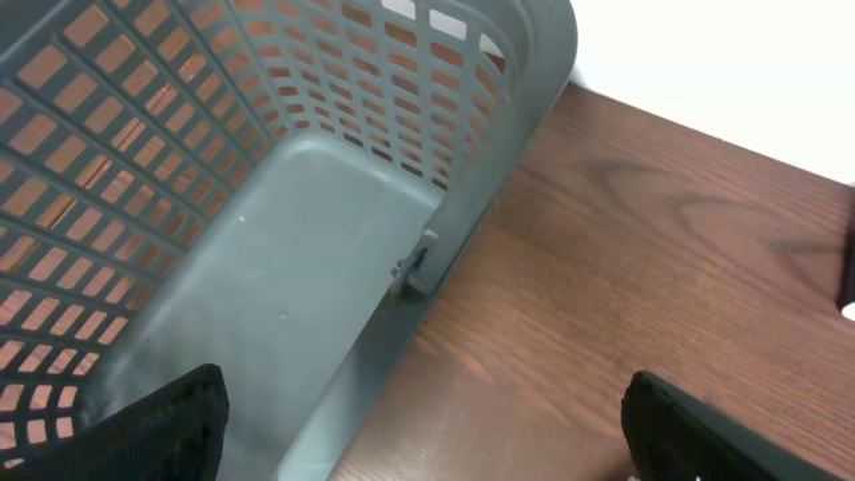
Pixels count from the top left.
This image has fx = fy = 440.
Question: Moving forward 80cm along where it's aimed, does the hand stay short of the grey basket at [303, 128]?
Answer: no

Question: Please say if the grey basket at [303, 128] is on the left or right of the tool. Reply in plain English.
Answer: Going by the photo, left.

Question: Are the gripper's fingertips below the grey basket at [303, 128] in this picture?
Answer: Yes.

